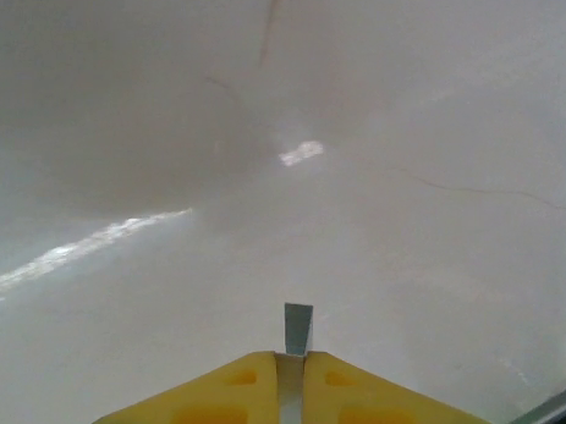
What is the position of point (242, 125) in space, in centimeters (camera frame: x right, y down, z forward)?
(-0.9, -2.0, 11.1)

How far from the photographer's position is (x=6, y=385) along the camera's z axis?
123 mm

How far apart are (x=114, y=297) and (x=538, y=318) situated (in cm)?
17.1

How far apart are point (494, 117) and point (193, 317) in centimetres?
10.2

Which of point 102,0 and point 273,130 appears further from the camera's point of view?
point 273,130

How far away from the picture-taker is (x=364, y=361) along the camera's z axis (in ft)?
0.561

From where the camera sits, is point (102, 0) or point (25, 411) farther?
point (25, 411)

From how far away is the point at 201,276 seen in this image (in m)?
0.128

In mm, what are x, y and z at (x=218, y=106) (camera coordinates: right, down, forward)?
(-14, -23, 107)

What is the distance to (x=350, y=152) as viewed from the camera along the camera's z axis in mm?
125

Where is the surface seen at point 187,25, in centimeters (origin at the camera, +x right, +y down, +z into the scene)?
(-1.9, -3.8, 9.6)

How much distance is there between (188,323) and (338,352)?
5.6cm

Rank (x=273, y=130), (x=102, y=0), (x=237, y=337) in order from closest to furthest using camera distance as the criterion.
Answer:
(x=102, y=0) < (x=273, y=130) < (x=237, y=337)

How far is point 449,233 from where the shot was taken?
15.4 cm

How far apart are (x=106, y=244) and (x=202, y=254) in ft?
0.077

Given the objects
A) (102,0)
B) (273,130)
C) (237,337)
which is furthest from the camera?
(237,337)

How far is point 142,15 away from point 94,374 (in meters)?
0.094

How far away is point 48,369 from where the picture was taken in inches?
4.91

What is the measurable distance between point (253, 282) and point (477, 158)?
7.6 cm

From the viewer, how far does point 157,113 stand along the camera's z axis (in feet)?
0.336

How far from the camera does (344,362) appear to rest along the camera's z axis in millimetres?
85

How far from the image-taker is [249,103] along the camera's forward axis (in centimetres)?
10.9

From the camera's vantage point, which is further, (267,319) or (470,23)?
(267,319)
